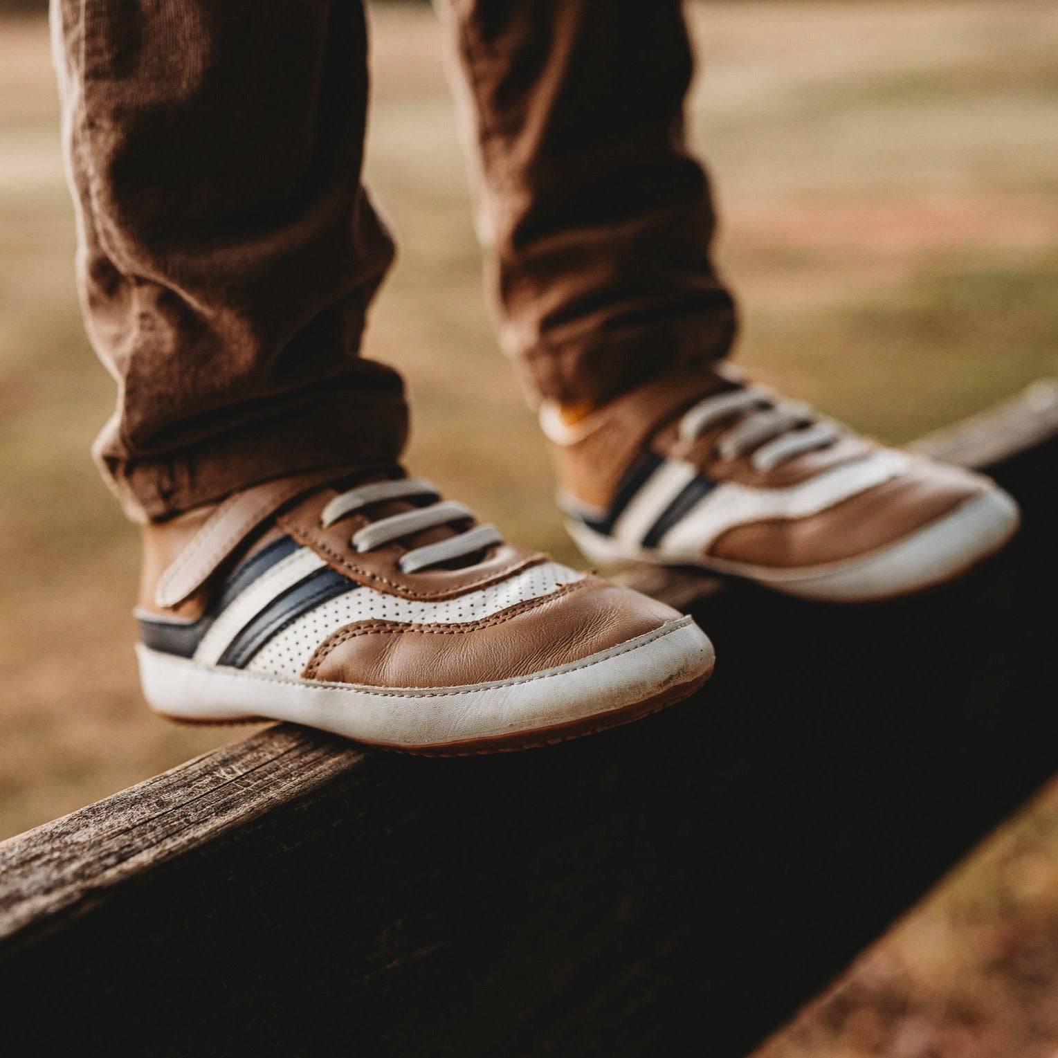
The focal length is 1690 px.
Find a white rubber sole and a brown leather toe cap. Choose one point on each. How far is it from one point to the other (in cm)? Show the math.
White rubber sole: pixel (445, 706), depth ~ 41.2 cm
Brown leather toe cap: pixel (490, 639), depth ~ 41.9 cm
Gap across the image ~ 1.9 cm
Depth gap = 41.9 - 41.2 = 0.7 cm
Straight-line distance = sqrt(gap across the image**2 + depth gap**2) = sqrt(1.9**2 + 0.7**2) = 2.0 cm
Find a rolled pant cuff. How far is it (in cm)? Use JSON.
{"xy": [261, 454], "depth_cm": 45.1}
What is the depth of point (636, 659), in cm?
40.7
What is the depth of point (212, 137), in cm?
42.7
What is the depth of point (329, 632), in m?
0.433
